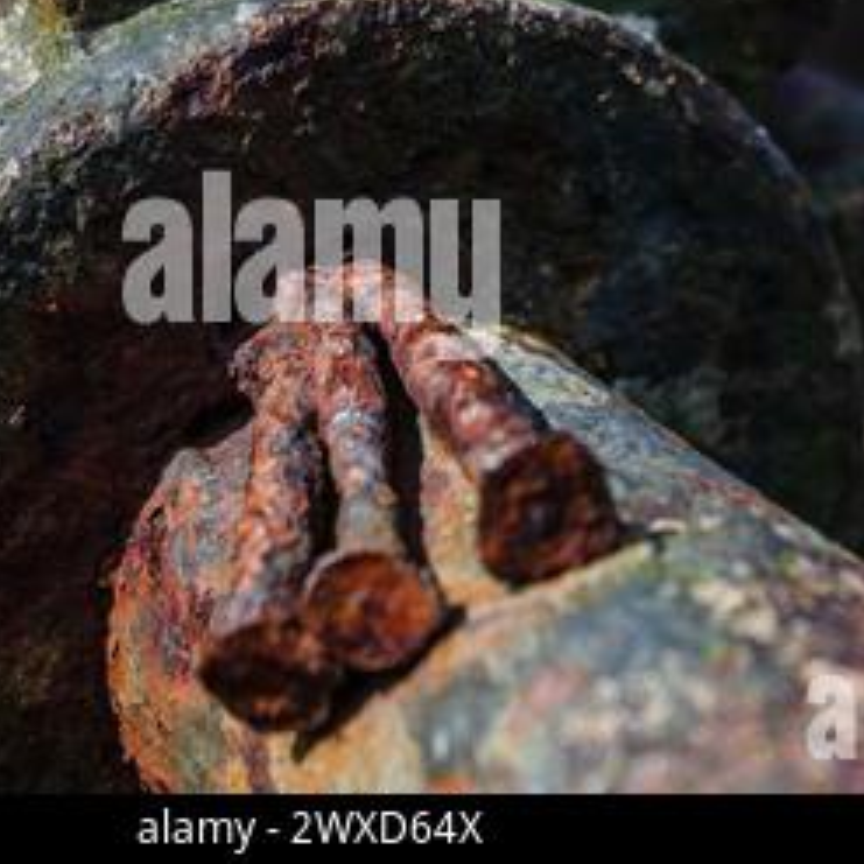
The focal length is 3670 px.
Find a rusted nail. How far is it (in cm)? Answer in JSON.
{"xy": [274, 550], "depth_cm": 43.5}
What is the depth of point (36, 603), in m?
0.51
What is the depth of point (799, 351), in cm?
54.6
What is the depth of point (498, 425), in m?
0.43
